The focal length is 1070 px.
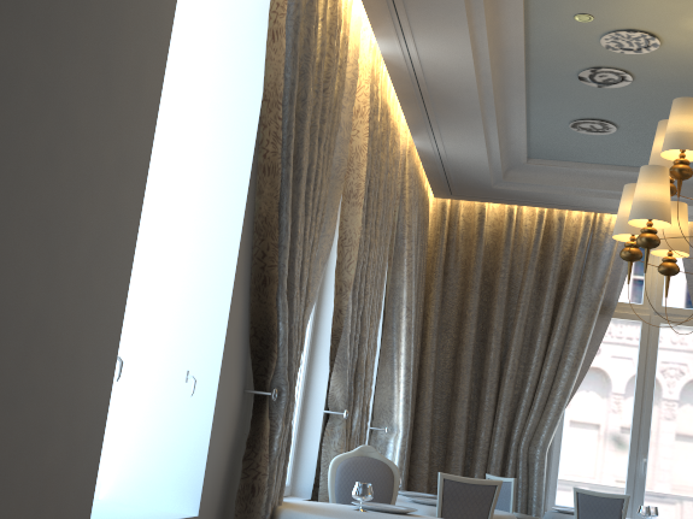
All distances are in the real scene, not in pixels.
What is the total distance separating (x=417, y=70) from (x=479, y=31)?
33.1 inches

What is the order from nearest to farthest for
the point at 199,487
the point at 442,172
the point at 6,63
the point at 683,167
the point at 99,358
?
the point at 6,63, the point at 99,358, the point at 199,487, the point at 683,167, the point at 442,172

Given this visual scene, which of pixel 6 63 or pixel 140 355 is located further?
pixel 140 355

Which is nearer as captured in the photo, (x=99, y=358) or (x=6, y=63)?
(x=6, y=63)

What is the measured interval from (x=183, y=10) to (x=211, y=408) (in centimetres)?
220

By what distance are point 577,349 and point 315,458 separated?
4.21 m

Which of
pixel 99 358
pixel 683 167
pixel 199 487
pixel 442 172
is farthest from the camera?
pixel 442 172

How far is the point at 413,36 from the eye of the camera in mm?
7463

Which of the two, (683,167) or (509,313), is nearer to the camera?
(683,167)

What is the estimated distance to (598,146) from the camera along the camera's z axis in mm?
10203

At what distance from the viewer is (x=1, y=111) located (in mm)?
3153

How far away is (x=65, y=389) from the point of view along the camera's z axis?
3749 mm

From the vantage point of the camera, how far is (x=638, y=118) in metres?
9.27

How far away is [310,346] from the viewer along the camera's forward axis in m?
8.30

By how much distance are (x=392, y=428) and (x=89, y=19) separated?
7504 mm

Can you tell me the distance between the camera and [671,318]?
11771mm

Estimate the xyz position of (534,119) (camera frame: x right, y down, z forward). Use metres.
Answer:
(1.70, -1.27, 9.69)

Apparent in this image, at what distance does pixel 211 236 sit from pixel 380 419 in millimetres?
5342

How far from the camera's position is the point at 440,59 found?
25.7ft

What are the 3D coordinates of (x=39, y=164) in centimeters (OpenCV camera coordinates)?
(-97, -30, 340)

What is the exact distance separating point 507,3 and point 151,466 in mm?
3886

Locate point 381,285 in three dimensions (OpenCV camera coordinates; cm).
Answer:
(29, 22, 897)

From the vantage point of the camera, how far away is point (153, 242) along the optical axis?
5701mm
